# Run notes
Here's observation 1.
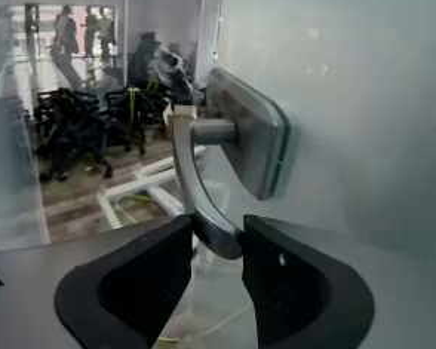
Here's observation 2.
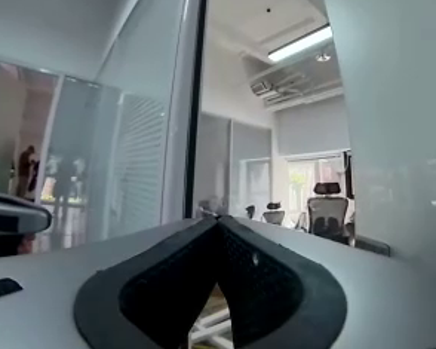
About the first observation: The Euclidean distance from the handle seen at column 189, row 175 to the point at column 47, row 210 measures 1.51 metres.
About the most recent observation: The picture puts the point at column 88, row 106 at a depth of 2.22 metres.
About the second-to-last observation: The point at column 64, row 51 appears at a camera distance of 1.73 metres.
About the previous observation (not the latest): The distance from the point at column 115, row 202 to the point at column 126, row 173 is 0.35 metres.
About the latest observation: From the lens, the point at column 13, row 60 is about 1.69 metres away.
